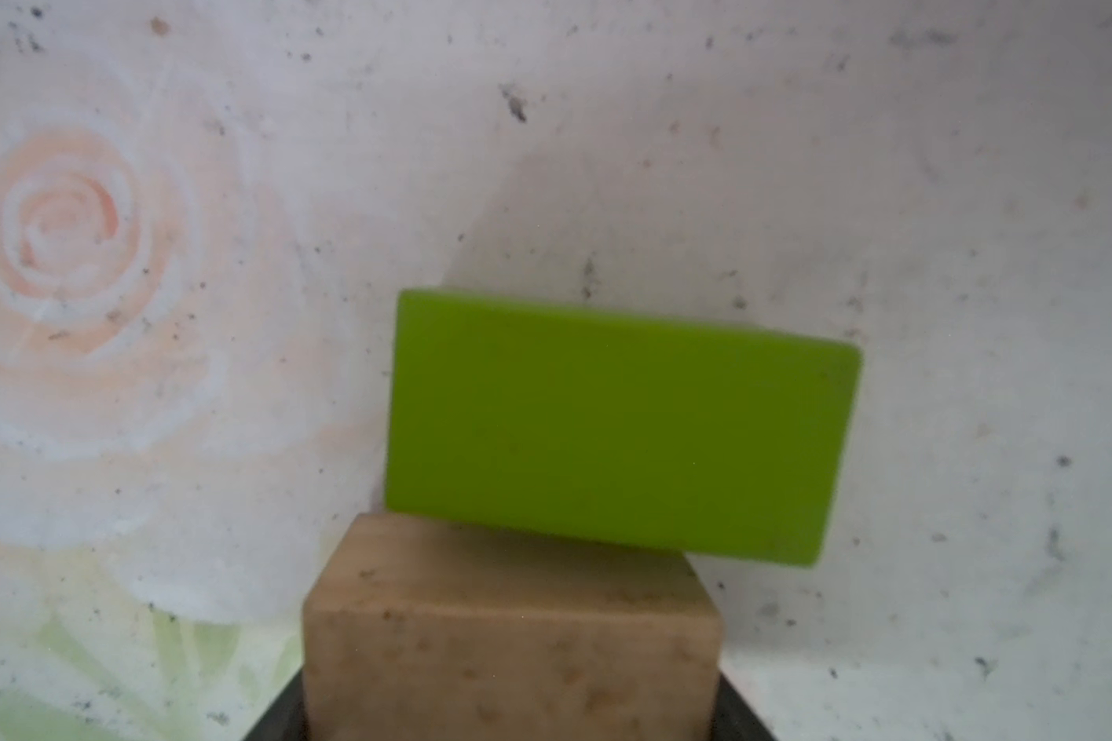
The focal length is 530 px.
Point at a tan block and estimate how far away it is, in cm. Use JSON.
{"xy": [514, 661], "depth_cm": 7.3}
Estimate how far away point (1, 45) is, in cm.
9.4
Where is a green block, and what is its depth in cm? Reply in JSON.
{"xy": [629, 428], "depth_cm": 7.1}
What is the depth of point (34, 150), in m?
0.097
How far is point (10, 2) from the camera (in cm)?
9.3
